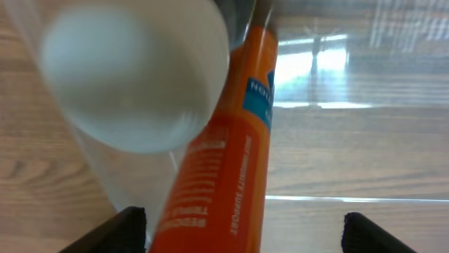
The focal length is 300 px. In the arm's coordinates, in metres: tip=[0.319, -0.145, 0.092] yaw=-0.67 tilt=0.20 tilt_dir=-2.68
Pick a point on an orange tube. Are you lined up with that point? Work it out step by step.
Orange tube: at (205, 247)
Where the gripper would land: (256, 73)
Offset right in the picture: about -0.006 m
Offset up in the picture: about 0.019 m (measured parallel to the ground, though from here the point appears below the landing spot)
Picture right, in the arm's axes = (cos(yaw), sin(yaw)) = (cos(-0.67), sin(-0.67)) = (0.784, -0.621)
Picture up, in the arm's axes = (-sin(yaw), cos(yaw)) = (0.621, 0.784)
Move = offset right * picture right + offset up * picture up = -0.006 * (0.784, -0.621) + 0.019 * (0.621, 0.784) = (0.007, 0.019) m
Goal = tip + move = (0.319, -0.145) + (0.007, 0.019) = (0.326, -0.126) m
Distance to move = sqrt(0.007^2 + 0.019^2) = 0.02025 m
Lined up (within 0.02 m)? 0.02025 >= 0.02, so no
